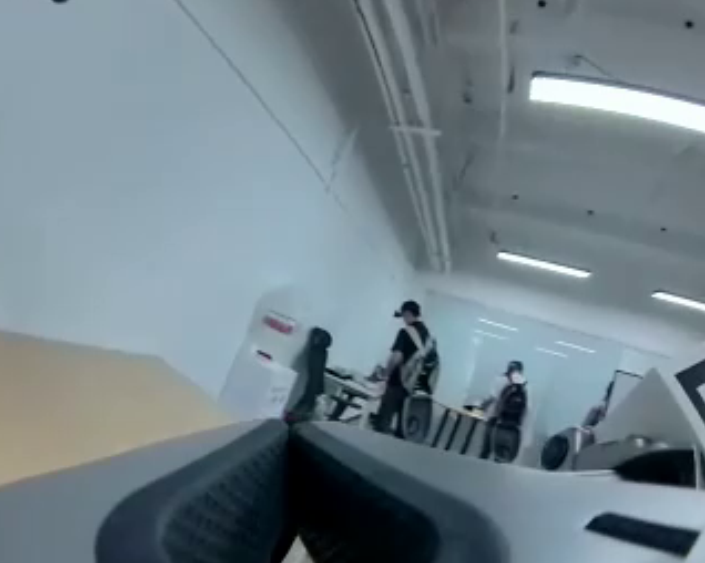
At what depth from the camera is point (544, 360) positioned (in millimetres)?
4717

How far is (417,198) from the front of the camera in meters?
3.565

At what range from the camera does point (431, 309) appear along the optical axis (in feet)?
17.436

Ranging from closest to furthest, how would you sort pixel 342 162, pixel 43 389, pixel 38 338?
pixel 43 389
pixel 38 338
pixel 342 162

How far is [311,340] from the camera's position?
2912mm

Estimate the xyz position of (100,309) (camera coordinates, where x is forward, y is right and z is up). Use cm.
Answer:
(112.9, -101.2, -13.0)

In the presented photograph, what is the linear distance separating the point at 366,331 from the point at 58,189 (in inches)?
144.16

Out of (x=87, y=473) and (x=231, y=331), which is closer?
(x=87, y=473)

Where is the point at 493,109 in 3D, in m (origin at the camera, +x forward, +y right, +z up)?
(3.174, 1.500, 1.728)

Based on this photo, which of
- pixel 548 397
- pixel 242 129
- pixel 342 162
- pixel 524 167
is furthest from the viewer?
pixel 548 397

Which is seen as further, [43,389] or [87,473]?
[43,389]

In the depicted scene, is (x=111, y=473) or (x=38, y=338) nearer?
(x=111, y=473)

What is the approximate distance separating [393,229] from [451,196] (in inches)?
40.47

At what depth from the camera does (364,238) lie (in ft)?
10.964

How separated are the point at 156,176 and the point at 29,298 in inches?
27.49

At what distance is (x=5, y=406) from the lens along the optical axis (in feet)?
1.758

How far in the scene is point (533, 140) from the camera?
3.348 meters

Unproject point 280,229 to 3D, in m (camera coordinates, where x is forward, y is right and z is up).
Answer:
(2.105, -0.460, 0.337)

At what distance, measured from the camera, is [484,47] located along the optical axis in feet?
7.802

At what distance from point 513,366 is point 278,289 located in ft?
10.635

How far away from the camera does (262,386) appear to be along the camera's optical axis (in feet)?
6.471

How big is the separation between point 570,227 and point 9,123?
218.79 inches

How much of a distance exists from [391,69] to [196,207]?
4.980ft
